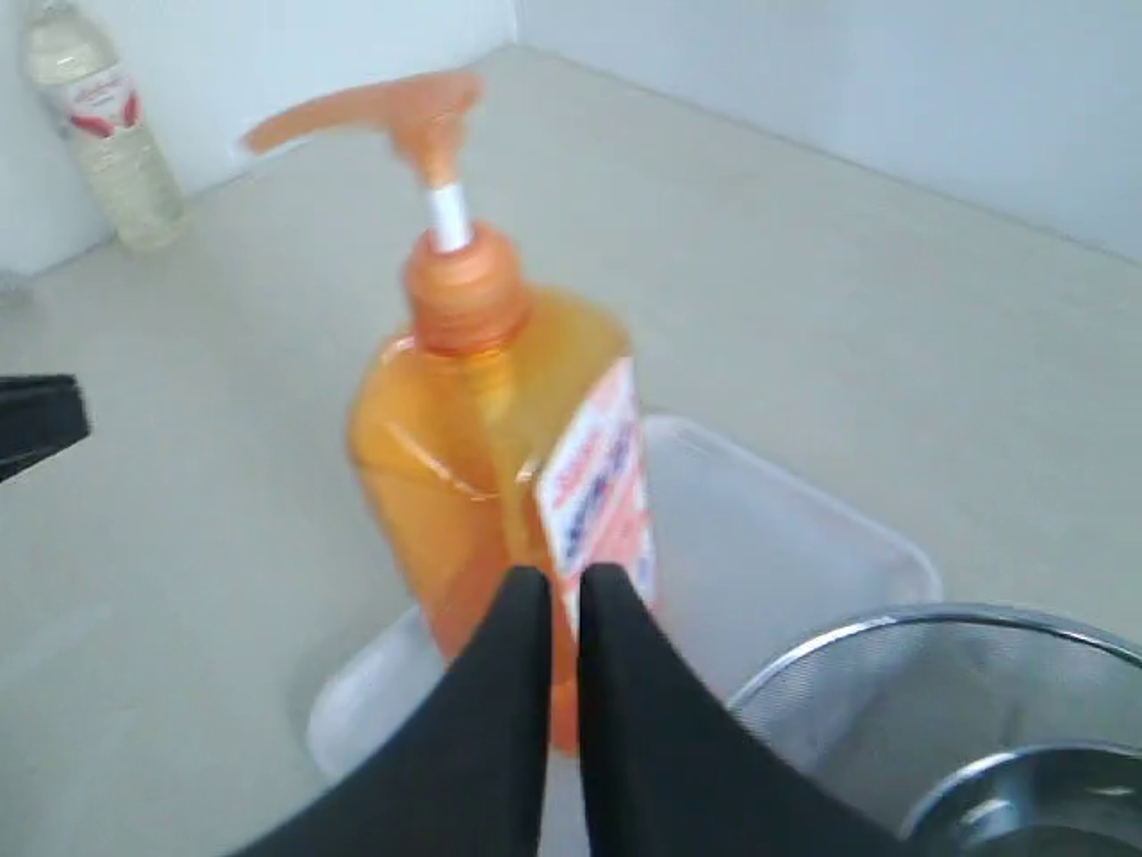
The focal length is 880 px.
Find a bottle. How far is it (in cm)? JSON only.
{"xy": [496, 436], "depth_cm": 27.0}
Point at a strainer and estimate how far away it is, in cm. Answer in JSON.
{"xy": [902, 706], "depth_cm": 35.3}
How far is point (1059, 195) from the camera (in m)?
0.58
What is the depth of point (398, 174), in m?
0.83
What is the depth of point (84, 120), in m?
0.68
